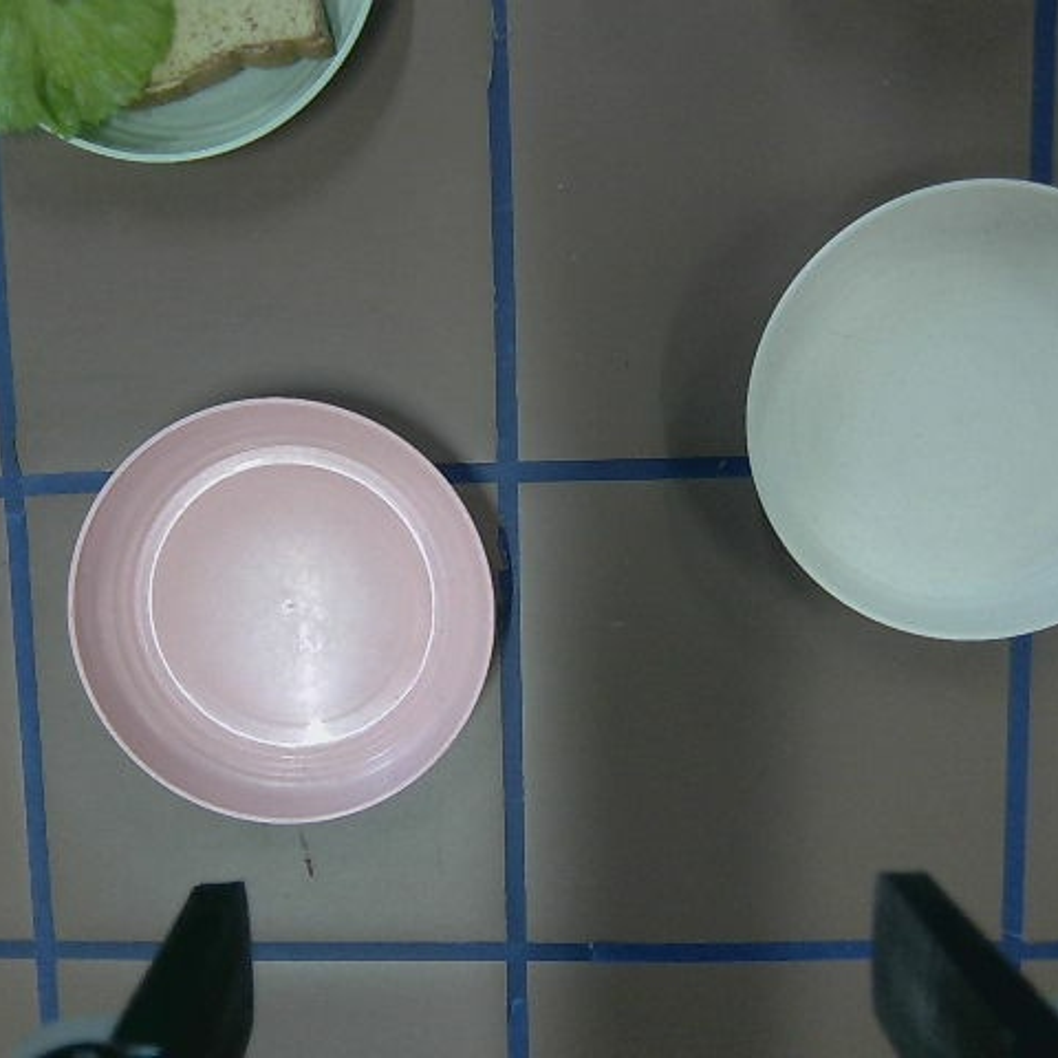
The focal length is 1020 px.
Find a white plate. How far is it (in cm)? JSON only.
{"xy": [966, 406], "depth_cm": 46.8}
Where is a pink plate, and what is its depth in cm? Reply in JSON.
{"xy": [283, 611], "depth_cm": 50.1}
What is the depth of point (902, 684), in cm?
49.0
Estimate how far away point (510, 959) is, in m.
0.516
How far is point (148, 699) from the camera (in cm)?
50.0
